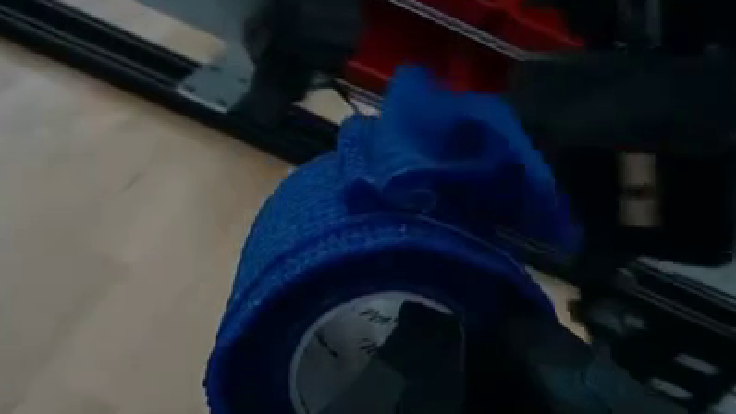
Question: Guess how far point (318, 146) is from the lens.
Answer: 23.0 in

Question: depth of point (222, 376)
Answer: 3.8 in

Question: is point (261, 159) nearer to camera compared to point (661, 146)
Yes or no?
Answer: no

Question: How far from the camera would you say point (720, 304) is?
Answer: 25.6 in

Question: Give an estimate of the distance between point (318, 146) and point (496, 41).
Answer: 55.0 in

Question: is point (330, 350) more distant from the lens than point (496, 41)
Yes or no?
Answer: no

